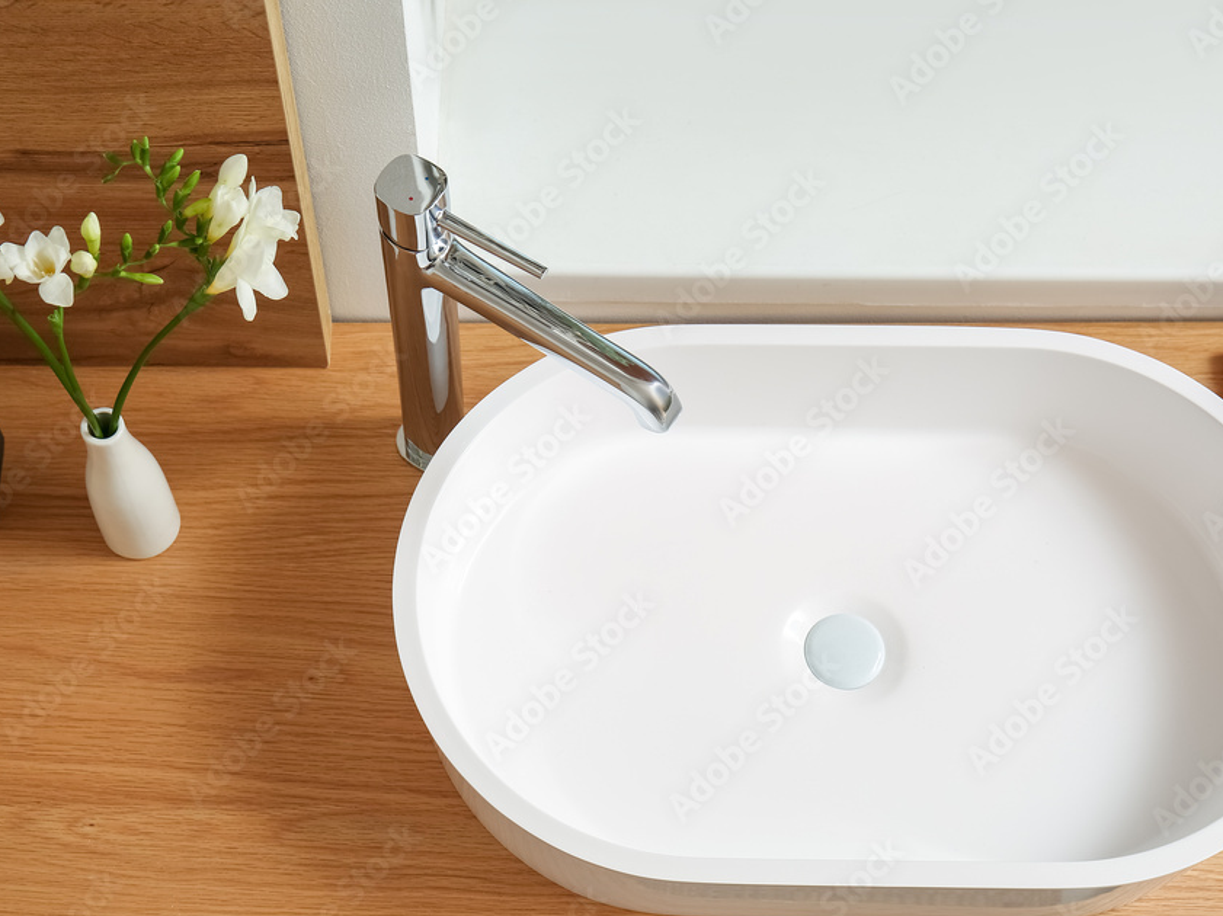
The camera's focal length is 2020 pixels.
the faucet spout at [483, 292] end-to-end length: 0.191 m.
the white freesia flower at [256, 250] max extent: 0.070 m.
